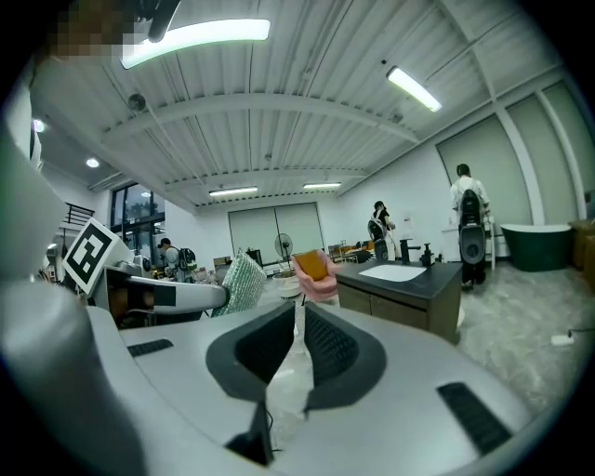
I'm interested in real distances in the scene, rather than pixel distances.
**Question:** What's the as-the-crow-flies distance from the spot at (404, 172) to the spot at (384, 181)? Use a full sentence.
**Answer:** The real-world distance between the spot at (404, 172) and the spot at (384, 181) is approximately 0.69 m.

**Question:** The spot at (384, 181) or the spot at (284, 206): which one is farther away from the camera? Use a full sentence.
**Answer:** Checking the spot at (384, 181) against the spot at (284, 206), the farther from the camera turns out to be the spot at (284, 206).

**Question:** What's the camera's distance to the spot at (376, 174)? Use a full sentence.
**Answer:** Relative to the camera, the spot at (376, 174) sits at a depth of 3.73 m.

**Question:** What's the camera's distance to the spot at (227, 198)? Use a full sentence.
**Answer:** From the viewpoint of this photo, the spot at (227, 198) is 4.24 m away.

**Question:** Which is at a greater distance from the camera, the spot at (339, 106) or the spot at (279, 157)? Use a full sentence.
**Answer:** Of the spot at (339, 106) and the spot at (279, 157), the more remote from the camera is the spot at (279, 157).

